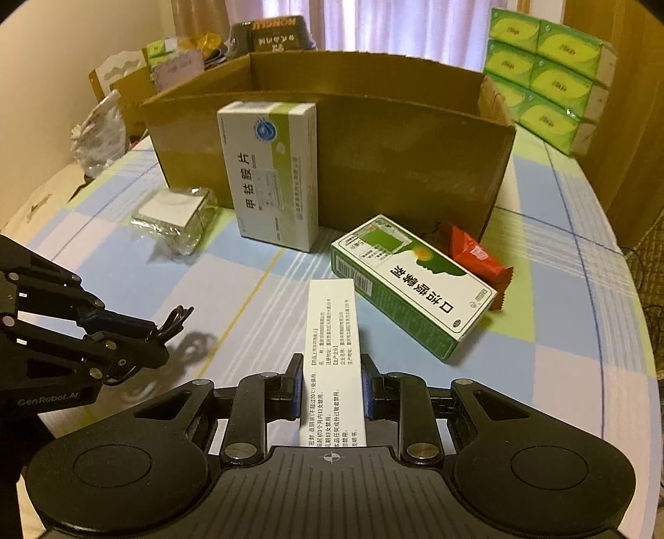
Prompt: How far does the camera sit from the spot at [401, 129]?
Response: 18.3 cm.

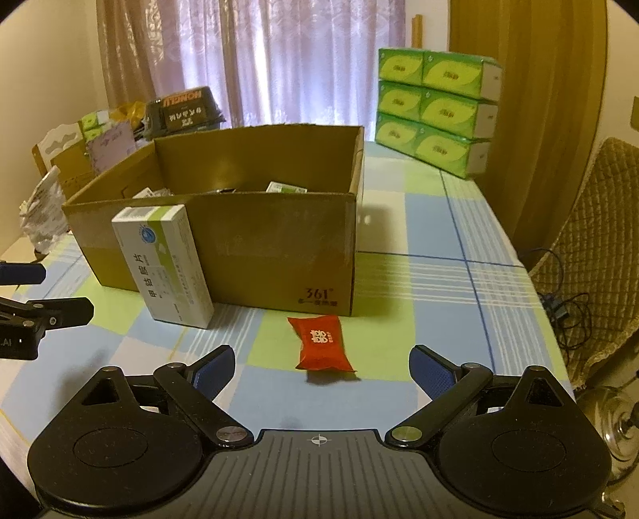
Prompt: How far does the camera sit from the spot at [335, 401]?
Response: 21.8 cm.

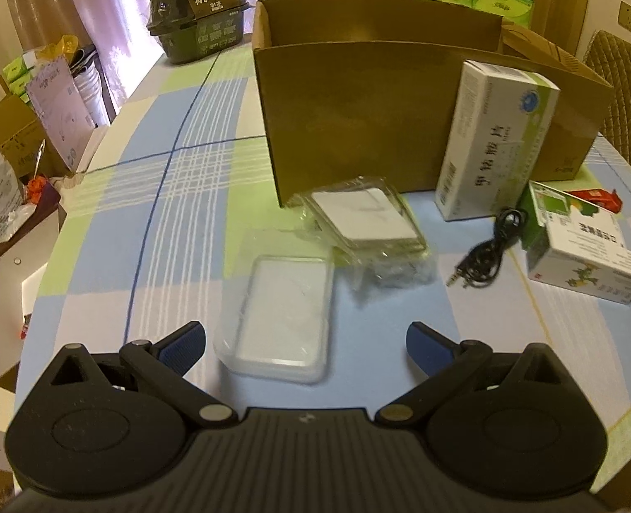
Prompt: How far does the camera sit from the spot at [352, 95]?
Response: 16.4 cm.

